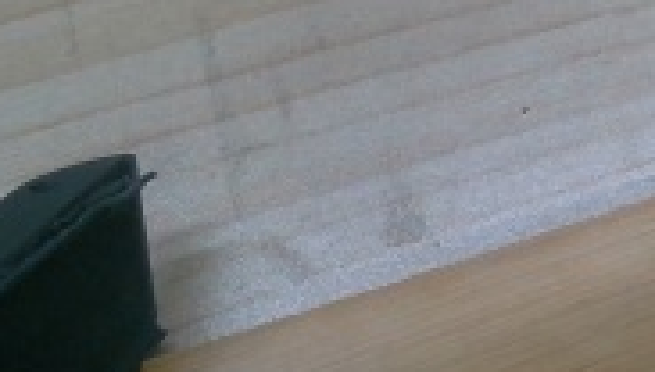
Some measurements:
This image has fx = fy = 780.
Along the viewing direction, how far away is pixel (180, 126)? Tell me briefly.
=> Looking through the camera, pixel (180, 126) is about 114 millimetres away.
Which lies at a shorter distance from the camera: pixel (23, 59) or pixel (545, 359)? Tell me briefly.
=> Weighing pixel (23, 59) against pixel (545, 359) for camera distance, the nearer is pixel (545, 359).
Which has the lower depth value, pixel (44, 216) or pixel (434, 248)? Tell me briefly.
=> Measured from the camera, the closer of pixel (44, 216) and pixel (434, 248) is pixel (44, 216).
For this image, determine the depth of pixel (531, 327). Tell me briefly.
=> Along the camera's viewing axis, pixel (531, 327) is 92 millimetres out.
